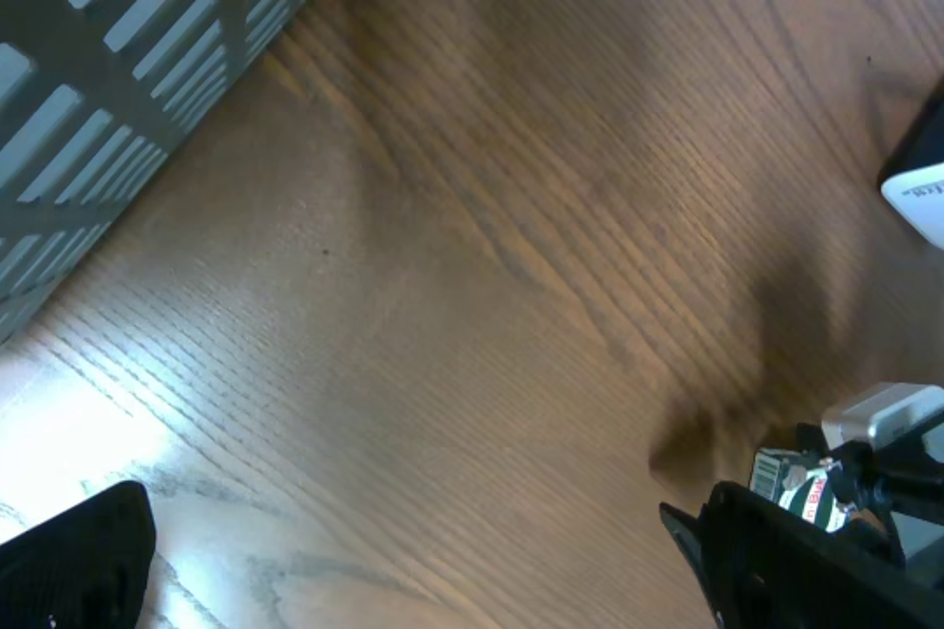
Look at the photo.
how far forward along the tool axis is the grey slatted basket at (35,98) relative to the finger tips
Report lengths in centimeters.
About 4.7 cm, forward only.
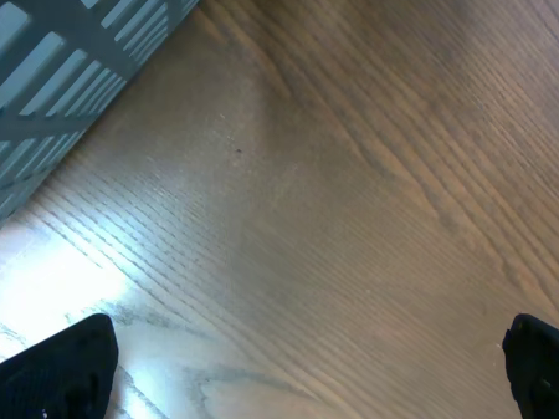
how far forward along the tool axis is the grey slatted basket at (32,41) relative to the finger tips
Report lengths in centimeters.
About 4.8 cm, forward only.
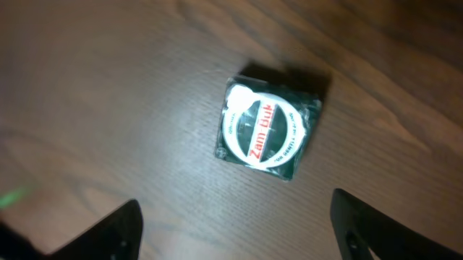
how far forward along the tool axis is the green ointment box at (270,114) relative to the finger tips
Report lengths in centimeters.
About 7.2 cm, forward only.
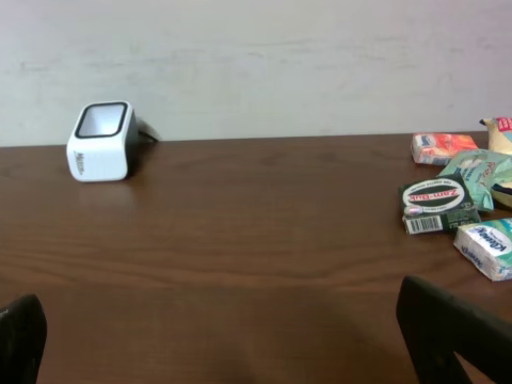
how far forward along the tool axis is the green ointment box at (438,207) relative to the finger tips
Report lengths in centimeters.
About 24.0 cm, forward only.
